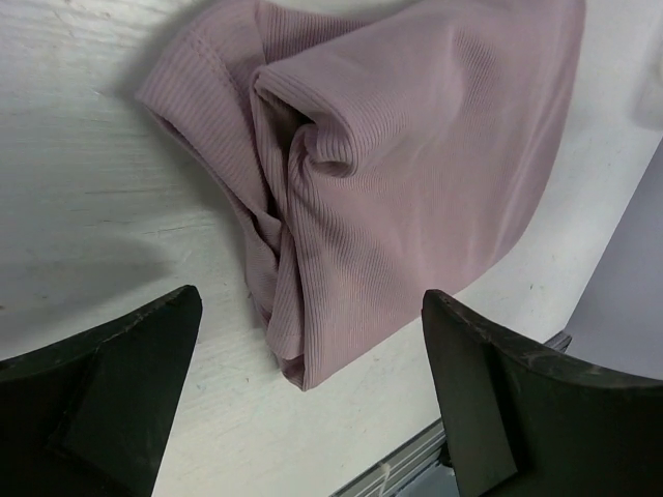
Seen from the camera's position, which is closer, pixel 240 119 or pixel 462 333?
pixel 462 333

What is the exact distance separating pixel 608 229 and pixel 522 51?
53.9 cm

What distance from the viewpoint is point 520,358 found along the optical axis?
83mm

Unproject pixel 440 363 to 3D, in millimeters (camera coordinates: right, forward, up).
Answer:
(36, 126, -35)

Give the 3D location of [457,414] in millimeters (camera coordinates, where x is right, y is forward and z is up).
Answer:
(37, 110, -44)

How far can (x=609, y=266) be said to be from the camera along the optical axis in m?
0.700

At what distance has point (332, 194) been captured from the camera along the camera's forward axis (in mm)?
149

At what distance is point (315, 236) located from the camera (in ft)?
0.517

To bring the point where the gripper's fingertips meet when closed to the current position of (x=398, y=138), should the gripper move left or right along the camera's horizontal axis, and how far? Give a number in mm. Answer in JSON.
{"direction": "right", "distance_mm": 31}

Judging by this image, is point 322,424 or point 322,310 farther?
point 322,424

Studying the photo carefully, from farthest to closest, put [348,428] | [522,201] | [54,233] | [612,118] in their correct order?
[612,118], [348,428], [522,201], [54,233]

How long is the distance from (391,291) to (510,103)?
0.113 metres

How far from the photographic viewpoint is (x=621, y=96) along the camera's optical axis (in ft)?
1.296

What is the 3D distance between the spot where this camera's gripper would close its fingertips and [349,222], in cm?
3.5

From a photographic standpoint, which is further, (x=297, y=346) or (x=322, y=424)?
(x=322, y=424)

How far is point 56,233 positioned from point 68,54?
0.053 meters

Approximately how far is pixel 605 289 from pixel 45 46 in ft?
2.766

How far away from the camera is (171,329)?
0.125 meters

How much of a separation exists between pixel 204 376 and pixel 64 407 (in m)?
0.127

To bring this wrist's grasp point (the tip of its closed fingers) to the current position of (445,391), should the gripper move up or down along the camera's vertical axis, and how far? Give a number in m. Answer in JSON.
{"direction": "down", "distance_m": 0.025}

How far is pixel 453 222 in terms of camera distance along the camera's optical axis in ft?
0.767

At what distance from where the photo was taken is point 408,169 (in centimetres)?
18.7

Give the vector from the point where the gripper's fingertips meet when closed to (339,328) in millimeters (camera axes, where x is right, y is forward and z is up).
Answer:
(13, 48, -20)

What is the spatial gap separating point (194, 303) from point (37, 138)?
70 millimetres

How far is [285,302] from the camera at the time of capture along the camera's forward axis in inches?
6.96

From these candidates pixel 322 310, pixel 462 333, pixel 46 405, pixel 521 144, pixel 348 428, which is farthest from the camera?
pixel 348 428

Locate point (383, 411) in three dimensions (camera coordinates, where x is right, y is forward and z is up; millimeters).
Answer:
(54, 361, -142)
